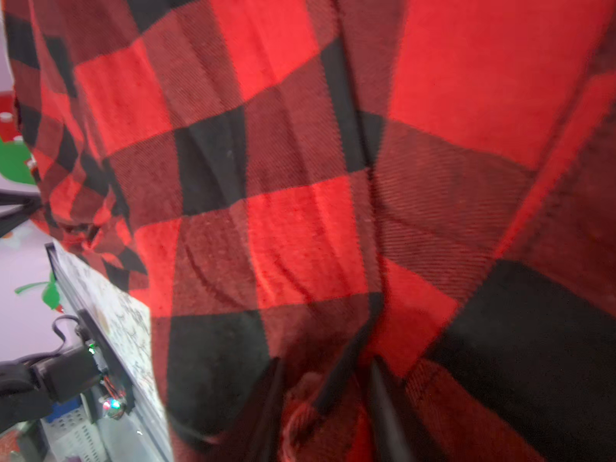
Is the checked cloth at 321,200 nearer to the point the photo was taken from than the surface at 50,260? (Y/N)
Y

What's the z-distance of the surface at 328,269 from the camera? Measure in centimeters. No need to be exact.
9 centimeters

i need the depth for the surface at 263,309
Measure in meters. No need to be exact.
0.10 meters

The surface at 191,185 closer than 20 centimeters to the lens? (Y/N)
Y

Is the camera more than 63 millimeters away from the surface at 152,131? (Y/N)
Y

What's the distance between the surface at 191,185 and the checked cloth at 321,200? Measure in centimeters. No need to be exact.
6 centimeters

